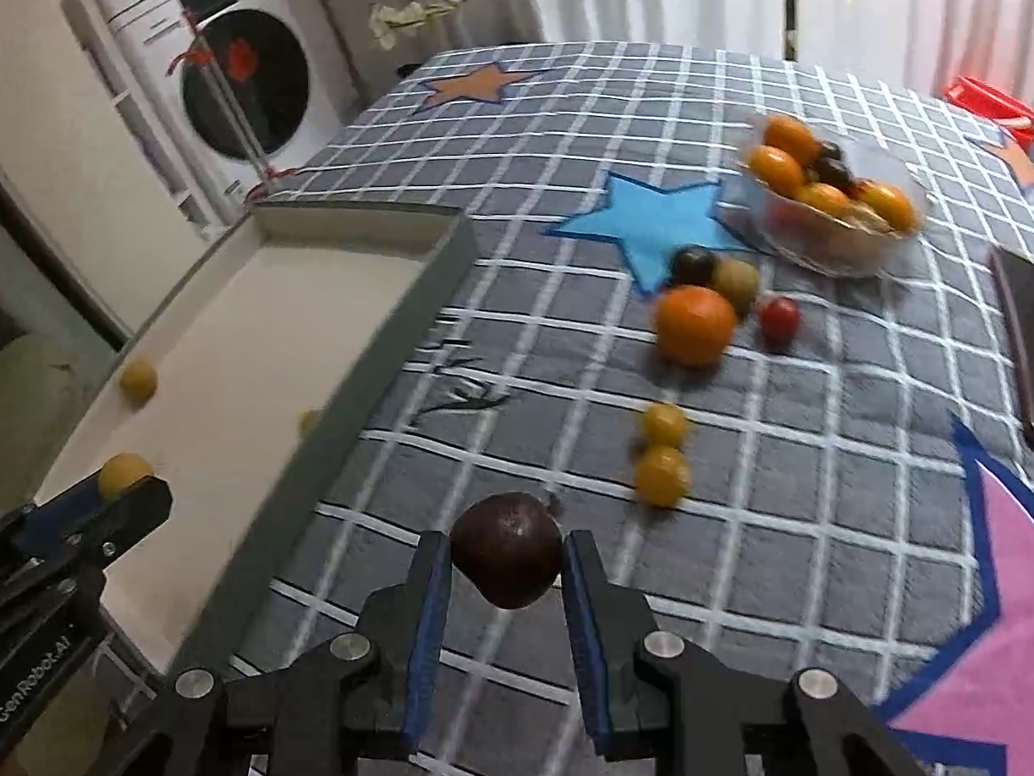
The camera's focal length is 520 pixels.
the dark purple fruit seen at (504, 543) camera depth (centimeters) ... 12
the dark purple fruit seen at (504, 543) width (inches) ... 1
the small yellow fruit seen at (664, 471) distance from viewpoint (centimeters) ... 19
